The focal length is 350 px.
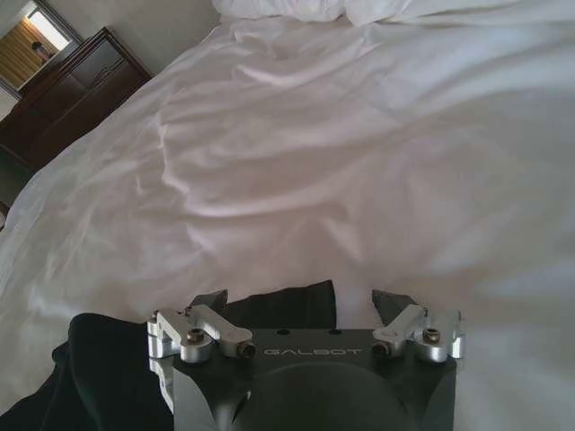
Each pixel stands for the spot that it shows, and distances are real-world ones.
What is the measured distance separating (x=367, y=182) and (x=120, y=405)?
10.10 inches

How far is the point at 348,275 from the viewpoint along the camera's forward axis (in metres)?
0.23

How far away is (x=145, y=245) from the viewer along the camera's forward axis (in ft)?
1.44

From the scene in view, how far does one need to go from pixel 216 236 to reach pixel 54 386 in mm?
219

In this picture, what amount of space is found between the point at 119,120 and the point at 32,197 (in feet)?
1.24

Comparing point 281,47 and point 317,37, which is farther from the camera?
point 281,47

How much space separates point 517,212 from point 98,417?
32.7 centimetres

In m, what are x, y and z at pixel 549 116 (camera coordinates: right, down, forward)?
(0.160, -0.062, 0.210)

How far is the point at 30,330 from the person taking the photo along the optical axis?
1.513 ft

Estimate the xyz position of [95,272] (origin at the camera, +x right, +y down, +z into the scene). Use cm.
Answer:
(-24.6, 7.0, 45.9)

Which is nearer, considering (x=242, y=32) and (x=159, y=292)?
(x=159, y=292)

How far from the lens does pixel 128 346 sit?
314 mm

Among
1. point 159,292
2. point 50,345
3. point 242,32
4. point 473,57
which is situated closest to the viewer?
point 473,57

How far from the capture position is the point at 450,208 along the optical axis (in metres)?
0.21

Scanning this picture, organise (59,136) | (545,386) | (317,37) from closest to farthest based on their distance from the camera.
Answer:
(545,386), (317,37), (59,136)

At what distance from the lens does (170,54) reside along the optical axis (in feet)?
9.82

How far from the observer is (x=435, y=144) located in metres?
0.25

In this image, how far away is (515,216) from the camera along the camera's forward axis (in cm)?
18.0

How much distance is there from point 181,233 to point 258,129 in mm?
161

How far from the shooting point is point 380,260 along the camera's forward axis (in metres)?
0.21

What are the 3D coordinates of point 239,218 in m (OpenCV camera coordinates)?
(-0.046, 0.000, 0.368)

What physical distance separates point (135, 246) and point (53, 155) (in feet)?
8.99
